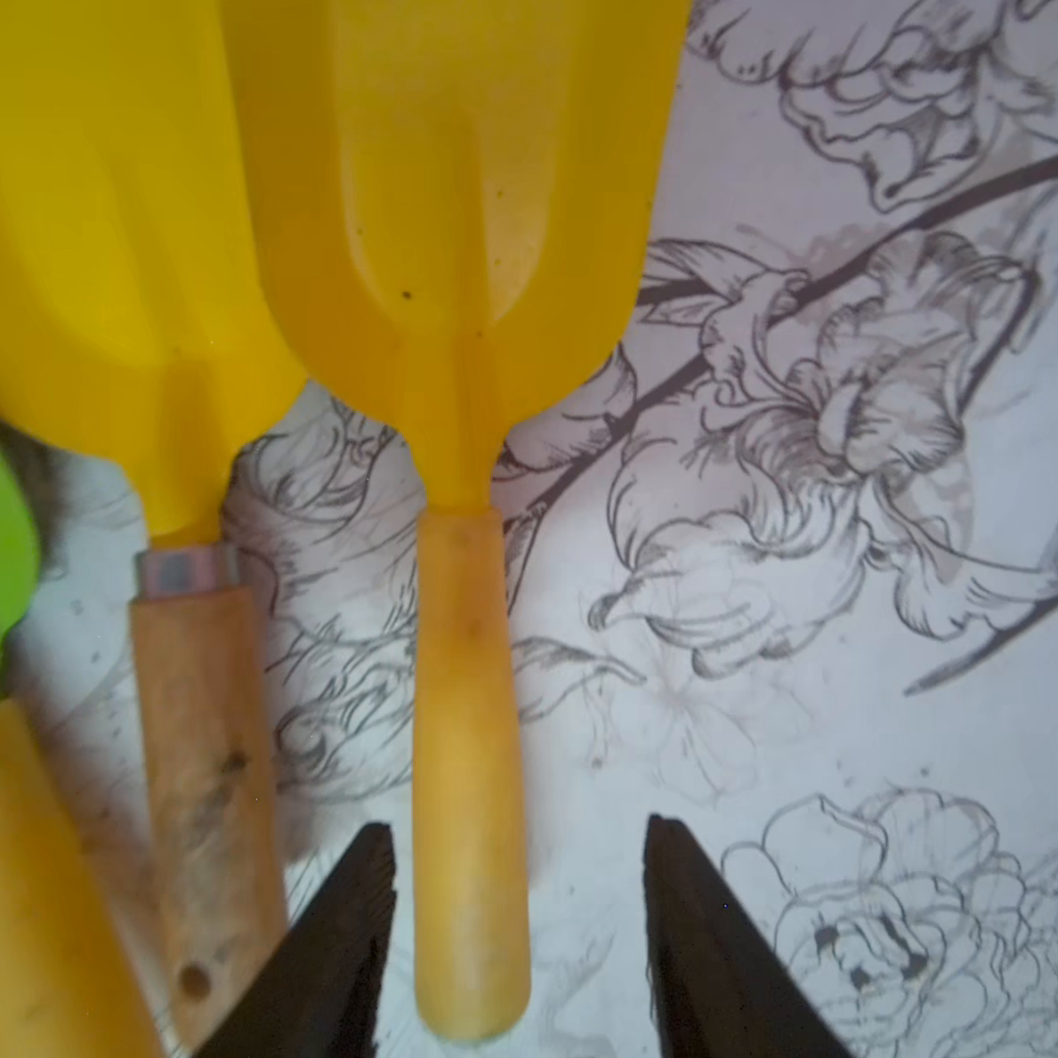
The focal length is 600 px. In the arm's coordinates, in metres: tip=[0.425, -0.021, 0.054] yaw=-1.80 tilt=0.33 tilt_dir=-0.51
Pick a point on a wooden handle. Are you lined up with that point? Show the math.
Wooden handle: pixel (60, 1006)
Where the gripper would land: (517, 783)
Offset right in the image ≈ -0.084 m
Offset up in the image ≈ -0.035 m
Image right, in the arm's axes = (cos(yaw), sin(yaw)) = (cos(-1.80), sin(-1.80)) = (-0.227, -0.974)
Image up, in the arm's axes = (-sin(yaw), cos(yaw)) = (0.974, -0.227)
Move = offset right × image right + offset up × image up = -0.084 × (-0.227, -0.974) + (-0.035) × (0.974, -0.227) = (-0.015, 0.090) m
Target = tip + move = (0.425, -0.021) + (-0.015, 0.090) = (0.410, 0.069) m
Length of the move = √((-0.015)² + 0.090²) = 0.091 m
Lined up (within 0.02 m)? 0.091 ≥ 0.02, so no
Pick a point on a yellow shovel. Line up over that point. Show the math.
Yellow shovel: pixel (30, 124)
Where the gripper would land: (517, 783)
Offset right in the image ≈ -0.081 m
Offset up in the image ≈ 0.109 m
Image right, in the arm's axes = (cos(yaw), sin(yaw)) = (cos(-1.80), sin(-1.80)) = (-0.227, -0.974)
Image up, in the arm's axes = (-sin(yaw), cos(yaw)) = (0.974, -0.227)
Move = offset right × image right + offset up × image up = -0.081 × (-0.227, -0.974) + 0.109 × (0.974, -0.227) = (0.125, 0.054) m
Target = tip + move = (0.425, -0.021) + (0.125, 0.054) = (0.550, 0.033) m
Length of the move = √(0.125² + 0.054²) = 0.136 m
Lined up before the move (within 0.02 m)? 0.136 ≥ 0.02, so no
